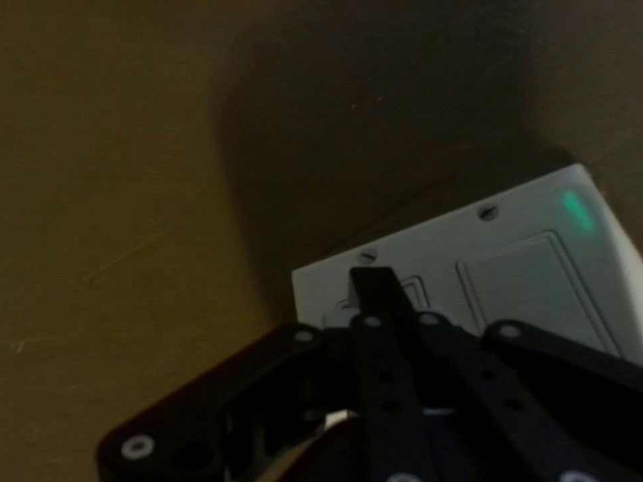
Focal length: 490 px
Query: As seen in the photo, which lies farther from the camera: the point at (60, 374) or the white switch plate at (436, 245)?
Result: The point at (60, 374)
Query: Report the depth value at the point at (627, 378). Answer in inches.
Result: 4.2 in
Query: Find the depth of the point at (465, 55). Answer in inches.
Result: 8.5 in
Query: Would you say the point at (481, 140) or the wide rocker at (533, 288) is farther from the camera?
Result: The point at (481, 140)
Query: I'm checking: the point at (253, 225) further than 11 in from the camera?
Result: No
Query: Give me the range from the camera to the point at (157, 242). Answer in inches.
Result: 9.5 in
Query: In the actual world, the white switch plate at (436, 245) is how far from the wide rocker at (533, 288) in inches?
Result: 1.4 in
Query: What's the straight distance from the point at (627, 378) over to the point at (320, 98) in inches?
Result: 7.0 in
